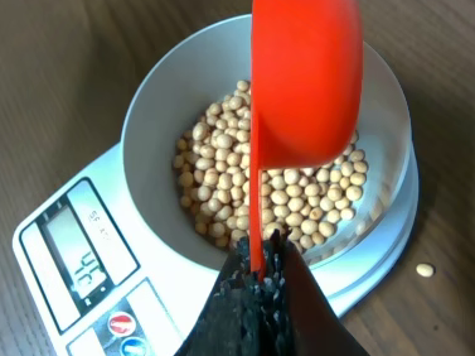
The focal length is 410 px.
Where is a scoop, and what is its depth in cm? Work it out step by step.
Location: (305, 65)
Edge pixels: (251, 121), (356, 122)
Span in the image = sqrt((356 - 251)^2 + (122 - 121)^2) = 105 px
True span ≈ 2.8 cm
Depth = focal length * true span / span in the image = 410 * 2.8 / 105 = 10.9 cm
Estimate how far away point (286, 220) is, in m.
0.189
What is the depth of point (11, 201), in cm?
27.0
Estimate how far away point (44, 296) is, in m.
0.222
